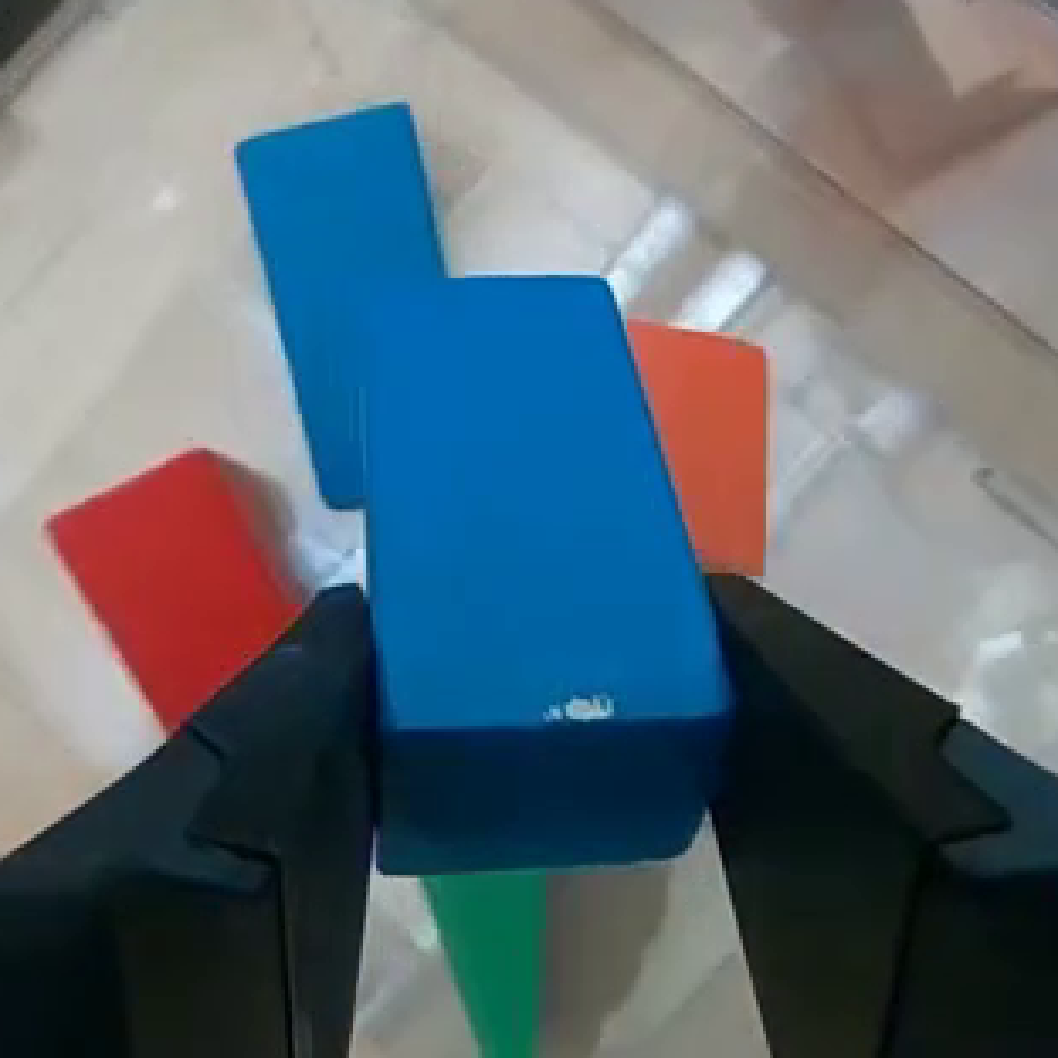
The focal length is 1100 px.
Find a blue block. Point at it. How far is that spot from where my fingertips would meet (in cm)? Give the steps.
Where the fingertips would meet: at (521, 658), depth ≈ 11.0 cm
Blue block: at (557, 696), depth ≈ 8.6 cm
Forward = object depth - fingertip depth = 8.6 - 11.0 = -2.4 cm
Right of the fingertips ≈ 0.1 cm
Down from the fingertips ≈ -0.1 cm
Total distance = sqrt(forward^2 + right^2 + down^2) = sqrt((-2.4)^2 + 0.1^2 + (-0.1)^2) = 2.4 cm
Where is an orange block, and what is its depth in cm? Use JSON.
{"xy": [707, 371], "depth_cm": 16.3}
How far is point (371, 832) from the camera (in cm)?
9.3
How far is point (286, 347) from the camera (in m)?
0.19
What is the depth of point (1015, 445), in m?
0.19
